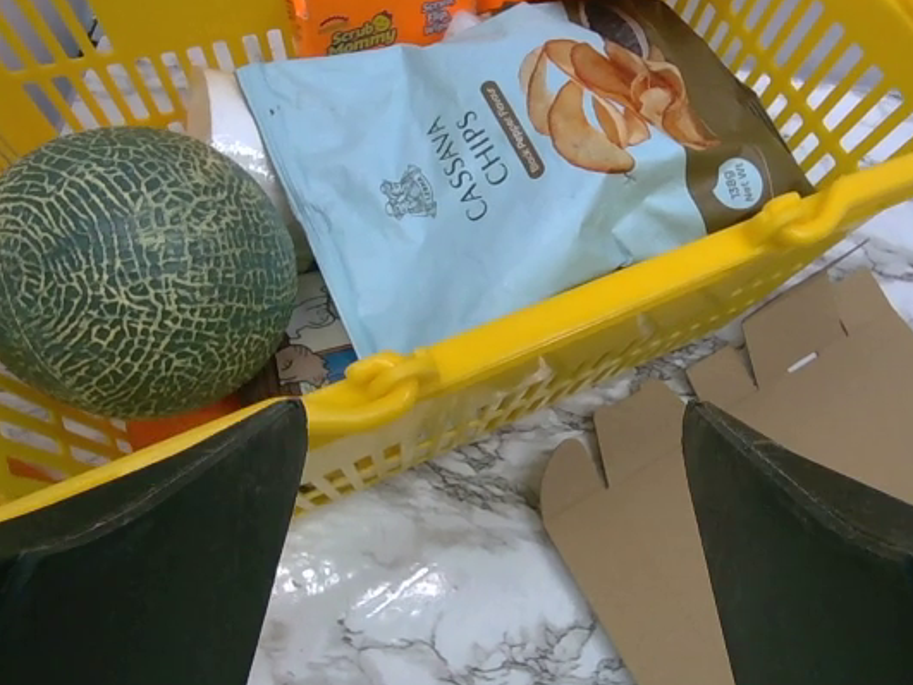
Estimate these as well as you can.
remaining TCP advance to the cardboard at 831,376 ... 0.21 m
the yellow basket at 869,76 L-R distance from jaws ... 0.18 m right
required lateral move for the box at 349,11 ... left
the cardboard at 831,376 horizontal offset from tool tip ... 0.24 m right
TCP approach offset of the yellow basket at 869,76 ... 0.24 m
